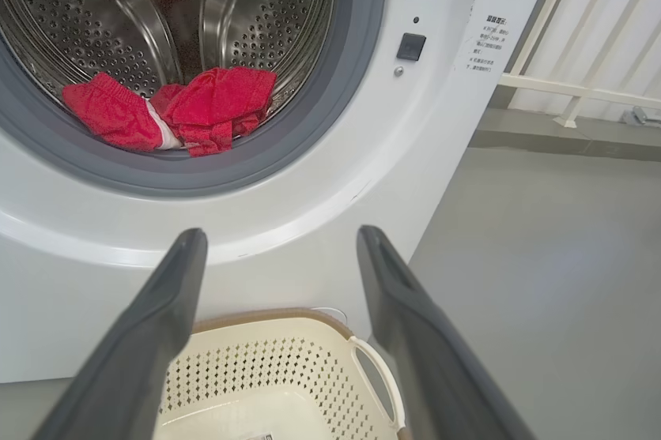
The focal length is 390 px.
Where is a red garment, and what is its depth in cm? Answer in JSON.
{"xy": [212, 110], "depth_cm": 40.0}
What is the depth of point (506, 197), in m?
1.07
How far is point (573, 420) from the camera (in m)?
0.56
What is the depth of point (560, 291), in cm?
79.0
